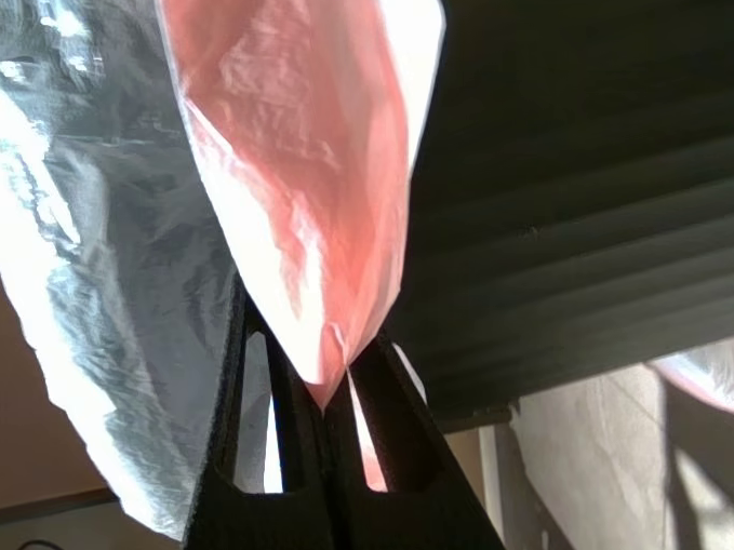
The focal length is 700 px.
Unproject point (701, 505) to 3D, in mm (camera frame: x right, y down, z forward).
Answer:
(208, 147, 476)

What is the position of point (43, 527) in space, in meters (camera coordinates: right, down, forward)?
(-0.383, 0.302, 0.766)

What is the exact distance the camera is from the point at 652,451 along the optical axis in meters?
0.523

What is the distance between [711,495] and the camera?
1.507 ft

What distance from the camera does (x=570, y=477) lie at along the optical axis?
0.695 meters

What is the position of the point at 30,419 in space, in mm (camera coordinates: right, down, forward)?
(-380, 164, 732)

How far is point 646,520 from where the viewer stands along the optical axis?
0.557 meters

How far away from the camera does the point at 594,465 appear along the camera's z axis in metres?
0.635

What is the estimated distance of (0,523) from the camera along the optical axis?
76.1 centimetres

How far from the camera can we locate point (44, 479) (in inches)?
30.07

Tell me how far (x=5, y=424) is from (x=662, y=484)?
0.643 m

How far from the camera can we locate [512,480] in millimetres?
891

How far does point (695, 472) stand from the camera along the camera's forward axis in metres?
0.473
